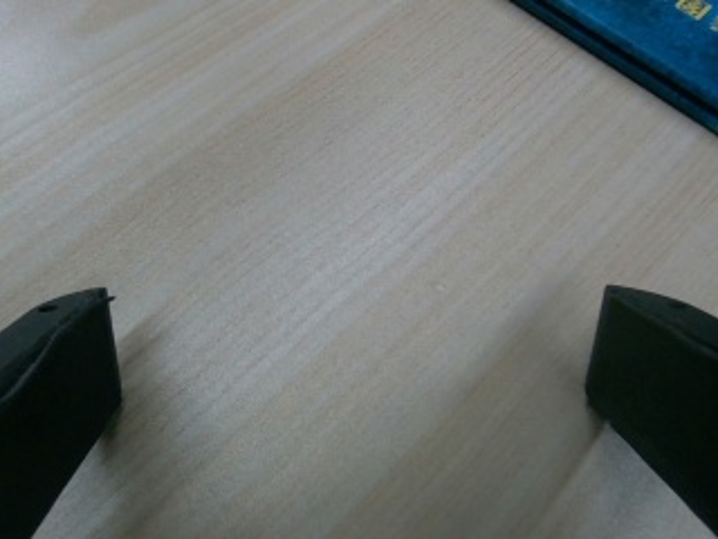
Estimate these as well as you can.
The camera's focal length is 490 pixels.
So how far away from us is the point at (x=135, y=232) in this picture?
Approximately 10.8 centimetres
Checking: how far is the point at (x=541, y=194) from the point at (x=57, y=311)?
Approximately 10.7 centimetres
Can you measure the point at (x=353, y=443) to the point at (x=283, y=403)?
Approximately 1.6 centimetres
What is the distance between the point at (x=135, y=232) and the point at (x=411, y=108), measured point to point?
Approximately 7.6 centimetres
